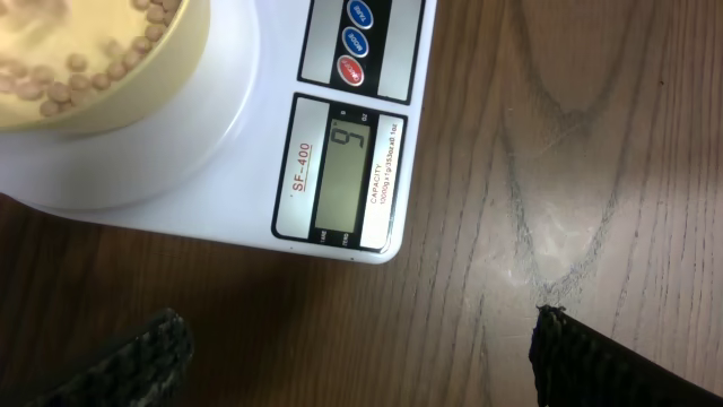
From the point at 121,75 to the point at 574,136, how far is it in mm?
224

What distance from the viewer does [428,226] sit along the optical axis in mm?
194

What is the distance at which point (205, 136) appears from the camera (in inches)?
6.19

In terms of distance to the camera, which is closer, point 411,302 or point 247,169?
point 247,169

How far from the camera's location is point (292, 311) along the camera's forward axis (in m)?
0.186

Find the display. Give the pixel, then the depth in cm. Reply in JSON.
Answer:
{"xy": [346, 170], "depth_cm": 17.4}

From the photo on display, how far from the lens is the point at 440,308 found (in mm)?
191

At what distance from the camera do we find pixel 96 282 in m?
0.180

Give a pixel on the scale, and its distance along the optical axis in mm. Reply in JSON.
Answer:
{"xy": [205, 147], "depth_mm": 158}

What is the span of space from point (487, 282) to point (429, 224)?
4.3 centimetres

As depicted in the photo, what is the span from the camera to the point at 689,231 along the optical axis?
8.03 inches

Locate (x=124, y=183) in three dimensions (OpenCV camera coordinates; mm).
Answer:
(-99, -8, 151)

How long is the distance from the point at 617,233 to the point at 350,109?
0.161m

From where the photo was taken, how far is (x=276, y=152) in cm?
16.9

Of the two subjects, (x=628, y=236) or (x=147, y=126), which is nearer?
(x=147, y=126)

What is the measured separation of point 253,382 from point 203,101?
0.447 ft

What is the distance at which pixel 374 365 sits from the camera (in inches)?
7.35

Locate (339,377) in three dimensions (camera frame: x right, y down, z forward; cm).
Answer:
(-1.2, 8.8, 18.5)

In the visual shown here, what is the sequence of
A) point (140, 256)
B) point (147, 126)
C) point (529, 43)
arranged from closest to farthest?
1. point (147, 126)
2. point (140, 256)
3. point (529, 43)
